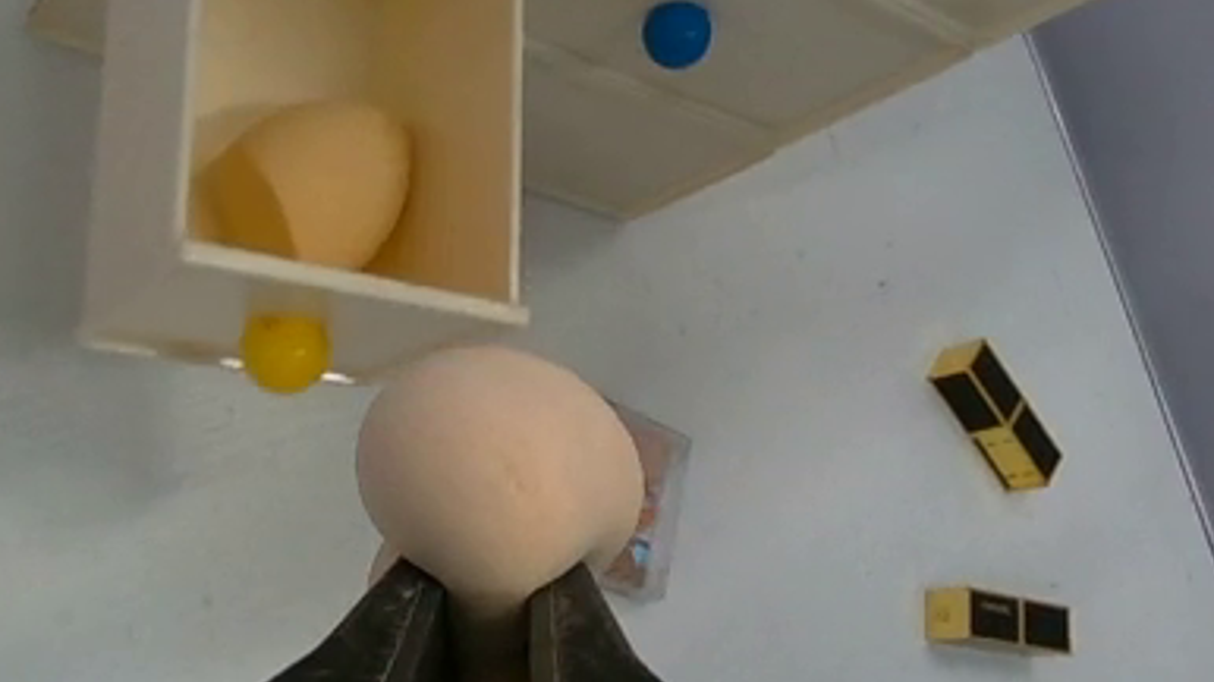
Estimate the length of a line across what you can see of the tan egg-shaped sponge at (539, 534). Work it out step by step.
Actual span ≈ 2.6 cm
Opposite edges: (428, 574), (641, 499)
Span in pixels = √((641 − 428)² + (574 − 499)²) = 226 px
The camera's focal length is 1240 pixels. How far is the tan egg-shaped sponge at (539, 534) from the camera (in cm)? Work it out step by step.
Depth = focal length × actual span ÷ span in pixels = 1240 × 2.6 ÷ 226 = 14.3 cm
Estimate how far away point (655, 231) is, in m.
0.493
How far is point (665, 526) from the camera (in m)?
0.464
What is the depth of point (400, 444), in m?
0.133
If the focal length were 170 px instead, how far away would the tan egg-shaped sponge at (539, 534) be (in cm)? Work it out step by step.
Depth = focal length × actual span ÷ span in pixels = 170 × 2.6 ÷ 226 = 2.0 cm
